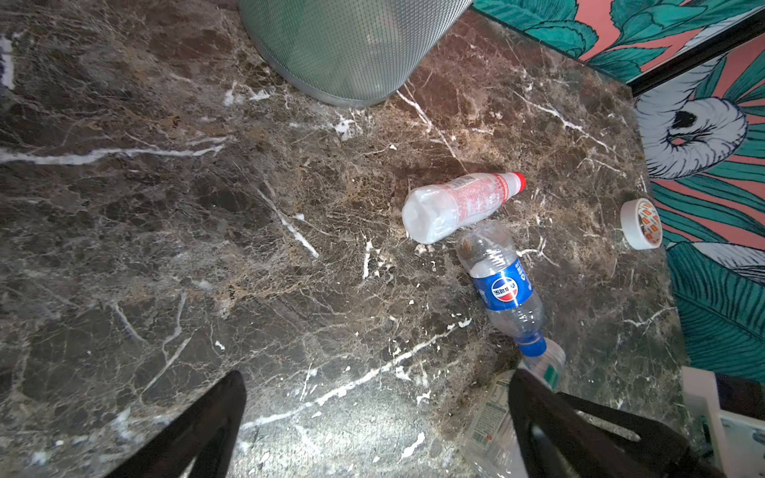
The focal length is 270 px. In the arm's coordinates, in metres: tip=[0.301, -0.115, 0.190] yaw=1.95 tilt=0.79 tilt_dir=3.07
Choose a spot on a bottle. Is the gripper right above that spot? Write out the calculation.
Bottle: pixel (447, 206)
Going straight down, the gripper lands at: (295, 332)
Gap right in the picture ≈ 0.131 m
Gap up in the picture ≈ 0.112 m
Picture right, in the arm's axes = (cos(yaw), sin(yaw)) = (cos(1.95), sin(1.95)) = (-0.370, 0.929)
Picture up, in the arm's axes = (-sin(yaw), cos(yaw)) = (-0.929, -0.370)
Move = gap right × picture right + gap up × picture up = 0.131 × (-0.370, 0.929) + 0.112 × (-0.929, -0.370) = (-0.153, 0.080) m
Goal = tip + move = (0.301, -0.115) + (-0.153, 0.080) = (0.148, -0.035) m
Length of the move = √((-0.153)² + 0.080²) = 0.173 m
Lined up (within 0.02 m)? 0.173 ≥ 0.02, so no
